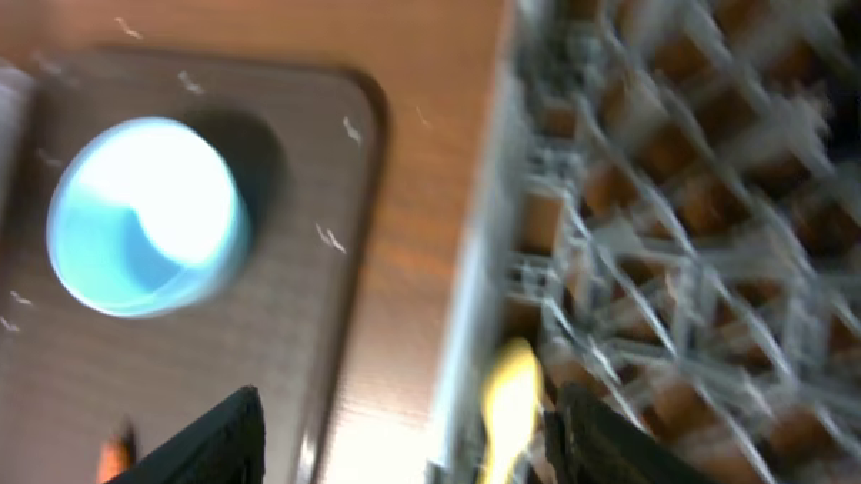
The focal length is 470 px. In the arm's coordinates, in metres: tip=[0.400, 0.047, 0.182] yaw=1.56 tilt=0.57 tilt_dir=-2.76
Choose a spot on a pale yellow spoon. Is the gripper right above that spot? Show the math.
Pale yellow spoon: pixel (513, 384)
Spot straight below the gripper: (456, 365)
Error right in the image: about 0.021 m
Error up in the image: about -0.017 m
Image right, in the arm's axes = (cos(yaw), sin(yaw)) = (cos(1.56), sin(1.56)) = (0.011, 1.000)
Image up, in the arm's axes = (-sin(yaw), cos(yaw)) = (-1.000, 0.011)
Move = error right * image right + error up * image up = 0.021 * (0.011, 1.000) + (-0.017) * (-1.000, 0.011) = (0.017, 0.021) m
Goal = tip + move = (0.400, 0.047) + (0.017, 0.021) = (0.417, 0.068) m
Length of the move = sqrt(0.017^2 + 0.021^2) = 0.027 m
Lined up (within 0.02 m)? 0.027 >= 0.02, so no
